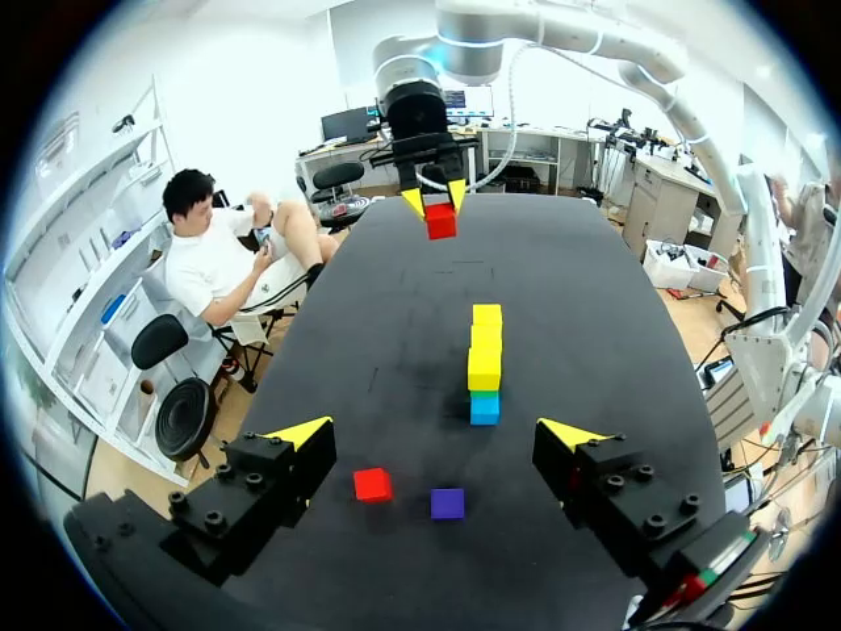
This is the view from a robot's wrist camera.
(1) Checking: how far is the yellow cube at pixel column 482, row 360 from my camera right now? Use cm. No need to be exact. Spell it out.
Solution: twenty-five centimetres
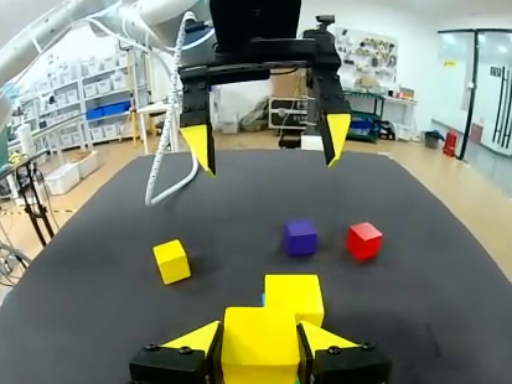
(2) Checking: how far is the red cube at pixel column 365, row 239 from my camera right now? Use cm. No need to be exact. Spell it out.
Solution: twenty-eight centimetres
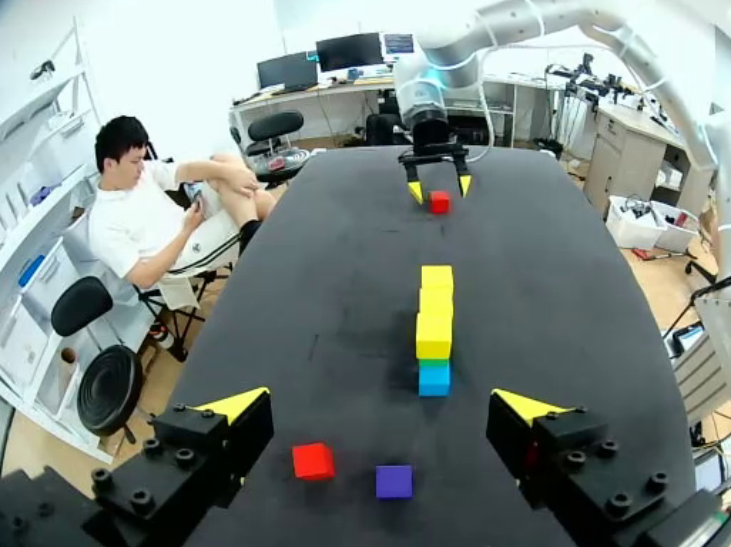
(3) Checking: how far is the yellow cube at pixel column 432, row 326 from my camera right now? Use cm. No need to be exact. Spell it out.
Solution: twenty-five centimetres
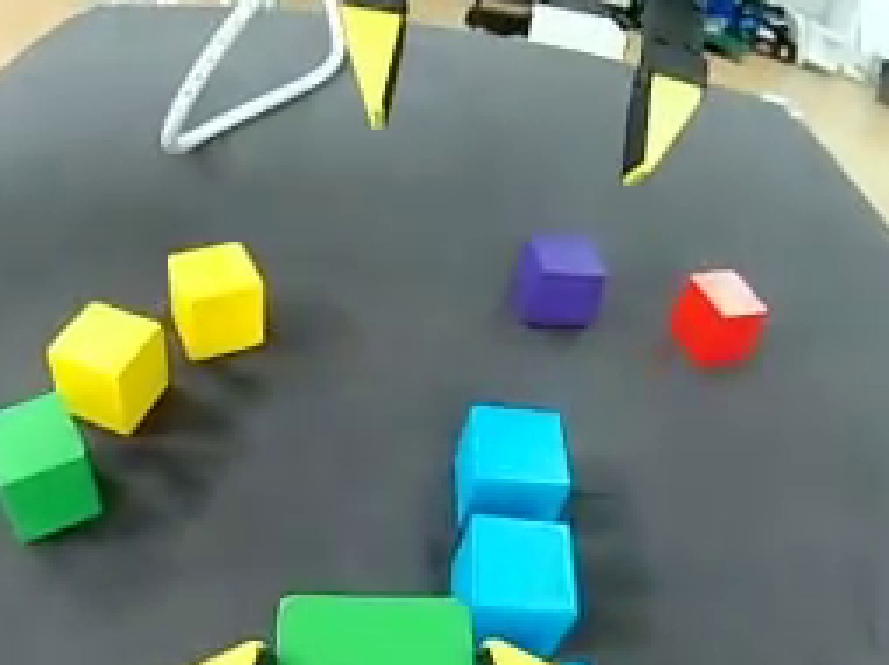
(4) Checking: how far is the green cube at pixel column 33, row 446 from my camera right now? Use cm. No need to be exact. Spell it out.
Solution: twenty centimetres
